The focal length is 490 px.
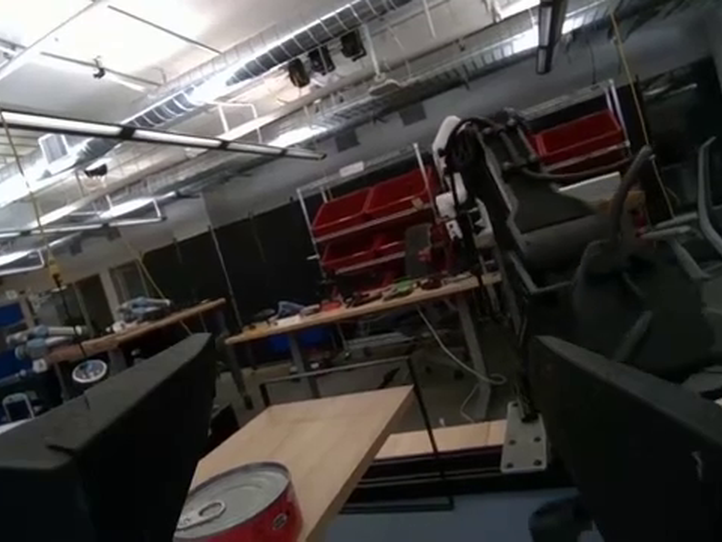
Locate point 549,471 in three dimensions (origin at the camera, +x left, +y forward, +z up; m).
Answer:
(-0.201, 0.522, -0.215)

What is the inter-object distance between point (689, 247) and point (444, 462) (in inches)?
108.45

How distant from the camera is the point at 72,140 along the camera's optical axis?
4134 mm

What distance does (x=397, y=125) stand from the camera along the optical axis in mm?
4709

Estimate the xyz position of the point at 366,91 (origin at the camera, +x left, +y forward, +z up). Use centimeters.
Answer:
(-4.4, 437.0, 160.9)

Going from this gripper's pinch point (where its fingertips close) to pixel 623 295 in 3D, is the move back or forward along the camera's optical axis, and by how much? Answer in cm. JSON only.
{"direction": "forward", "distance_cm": 16.6}

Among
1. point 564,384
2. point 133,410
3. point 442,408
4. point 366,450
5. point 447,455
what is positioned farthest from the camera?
point 442,408

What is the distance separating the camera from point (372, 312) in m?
2.58

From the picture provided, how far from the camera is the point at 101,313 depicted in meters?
4.71

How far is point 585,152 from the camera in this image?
3.59 meters

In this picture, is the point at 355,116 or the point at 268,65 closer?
the point at 268,65

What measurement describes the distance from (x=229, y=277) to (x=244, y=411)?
1.39 metres

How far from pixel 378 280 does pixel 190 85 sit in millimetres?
2109

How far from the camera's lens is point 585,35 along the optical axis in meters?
4.26

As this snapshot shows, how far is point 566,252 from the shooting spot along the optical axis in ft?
1.16

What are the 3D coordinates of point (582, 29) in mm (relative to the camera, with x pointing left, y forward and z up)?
(-1910, 4247, 2081)

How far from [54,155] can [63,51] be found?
122.8 cm

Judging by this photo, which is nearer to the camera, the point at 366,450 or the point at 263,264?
the point at 366,450

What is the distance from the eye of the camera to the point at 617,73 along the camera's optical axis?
165.67 inches

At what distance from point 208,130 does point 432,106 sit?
212.4cm

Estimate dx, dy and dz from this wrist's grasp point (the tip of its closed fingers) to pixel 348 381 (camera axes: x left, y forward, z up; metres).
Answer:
(0.102, 3.459, -0.792)

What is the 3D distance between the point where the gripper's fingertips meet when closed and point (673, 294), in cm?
22.7

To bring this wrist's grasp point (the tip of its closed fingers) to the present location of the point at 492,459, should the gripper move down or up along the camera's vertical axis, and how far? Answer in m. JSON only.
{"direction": "down", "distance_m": 0.205}

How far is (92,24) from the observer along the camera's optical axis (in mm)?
3114

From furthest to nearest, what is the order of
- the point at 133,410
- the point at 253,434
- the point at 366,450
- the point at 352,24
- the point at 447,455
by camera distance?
1. the point at 352,24
2. the point at 447,455
3. the point at 253,434
4. the point at 366,450
5. the point at 133,410

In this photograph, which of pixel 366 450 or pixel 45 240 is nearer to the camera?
pixel 366 450

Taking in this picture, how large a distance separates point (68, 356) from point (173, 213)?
7.107ft
